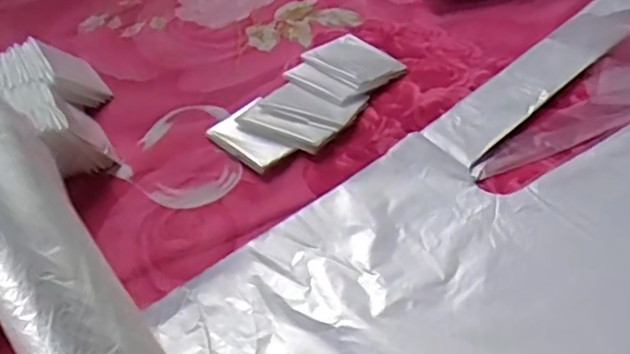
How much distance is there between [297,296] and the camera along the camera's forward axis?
1.293 feet

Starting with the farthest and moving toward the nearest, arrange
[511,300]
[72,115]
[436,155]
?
[72,115], [436,155], [511,300]

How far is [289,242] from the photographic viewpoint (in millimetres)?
424

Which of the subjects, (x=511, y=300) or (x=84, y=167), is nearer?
(x=511, y=300)

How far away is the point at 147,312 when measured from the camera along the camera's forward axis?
0.388m

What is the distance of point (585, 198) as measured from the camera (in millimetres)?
430

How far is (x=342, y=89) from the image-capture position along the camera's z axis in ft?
1.756

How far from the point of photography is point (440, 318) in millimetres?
373

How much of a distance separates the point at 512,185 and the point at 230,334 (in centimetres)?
23.5

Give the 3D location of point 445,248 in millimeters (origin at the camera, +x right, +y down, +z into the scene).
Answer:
(91, 50, 411)

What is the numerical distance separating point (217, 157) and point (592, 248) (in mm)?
297

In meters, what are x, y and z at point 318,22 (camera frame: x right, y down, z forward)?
(0.004, -0.165, 0.633)

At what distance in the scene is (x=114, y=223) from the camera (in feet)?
1.490

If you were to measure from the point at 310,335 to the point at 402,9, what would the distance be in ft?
1.298

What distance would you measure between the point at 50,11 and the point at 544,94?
21.58 inches

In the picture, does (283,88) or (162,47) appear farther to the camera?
(162,47)

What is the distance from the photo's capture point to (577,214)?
0.421 metres

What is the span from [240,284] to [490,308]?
0.165 metres

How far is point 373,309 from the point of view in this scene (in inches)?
14.94

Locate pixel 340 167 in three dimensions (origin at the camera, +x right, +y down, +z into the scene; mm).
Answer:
(21, -7, 475)

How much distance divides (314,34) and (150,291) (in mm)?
334

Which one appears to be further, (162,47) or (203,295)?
(162,47)

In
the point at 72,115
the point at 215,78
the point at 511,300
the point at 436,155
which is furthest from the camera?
the point at 215,78
